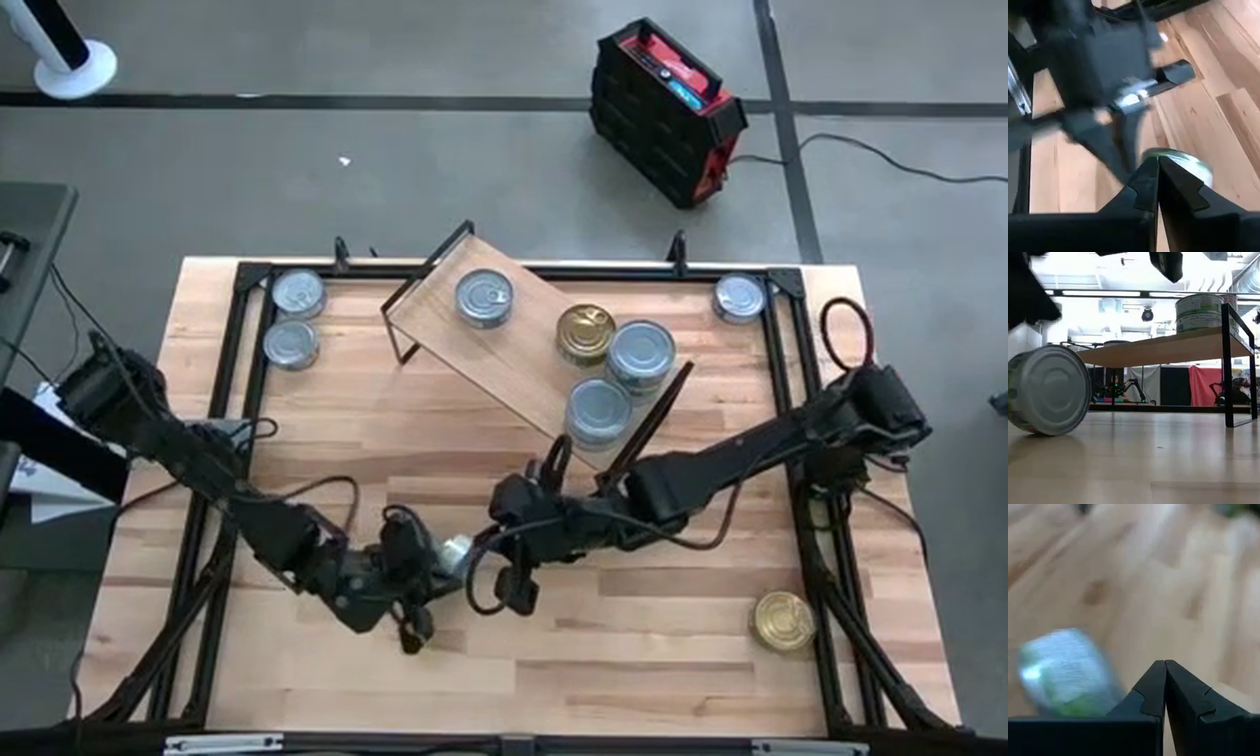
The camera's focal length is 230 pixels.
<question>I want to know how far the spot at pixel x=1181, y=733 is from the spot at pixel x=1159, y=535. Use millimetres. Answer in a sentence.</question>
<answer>The spot at pixel x=1181, y=733 and the spot at pixel x=1159, y=535 sit about 299 mm from each other.</answer>
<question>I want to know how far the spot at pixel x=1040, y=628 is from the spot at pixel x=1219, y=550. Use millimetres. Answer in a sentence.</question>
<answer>The spot at pixel x=1040, y=628 and the spot at pixel x=1219, y=550 sit about 297 mm from each other.</answer>
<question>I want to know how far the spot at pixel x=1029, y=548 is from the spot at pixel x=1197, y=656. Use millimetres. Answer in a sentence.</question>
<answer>The spot at pixel x=1029, y=548 and the spot at pixel x=1197, y=656 sit about 205 mm from each other.</answer>
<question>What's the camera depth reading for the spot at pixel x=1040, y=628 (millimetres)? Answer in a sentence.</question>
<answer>The spot at pixel x=1040, y=628 is at a depth of 197 mm.</answer>
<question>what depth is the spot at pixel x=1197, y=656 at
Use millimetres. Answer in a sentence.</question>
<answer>Looking through the camera, the spot at pixel x=1197, y=656 is about 238 mm away.</answer>
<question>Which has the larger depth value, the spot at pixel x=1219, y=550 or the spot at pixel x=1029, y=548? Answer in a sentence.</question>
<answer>Comparing the spot at pixel x=1029, y=548 and the spot at pixel x=1219, y=550, the more distant object is the spot at pixel x=1219, y=550.</answer>
